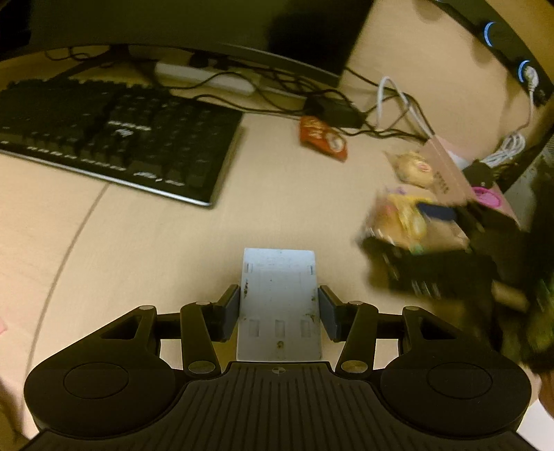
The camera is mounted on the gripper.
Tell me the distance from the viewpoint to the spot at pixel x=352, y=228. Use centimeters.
28.1 cm
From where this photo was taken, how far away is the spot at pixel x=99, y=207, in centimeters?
19.8 cm
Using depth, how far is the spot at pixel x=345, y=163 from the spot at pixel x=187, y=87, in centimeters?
27.8 cm
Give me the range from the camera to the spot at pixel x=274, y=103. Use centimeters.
40.1 cm
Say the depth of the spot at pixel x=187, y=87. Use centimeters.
35.8 cm
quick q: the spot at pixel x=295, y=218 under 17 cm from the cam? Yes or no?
no
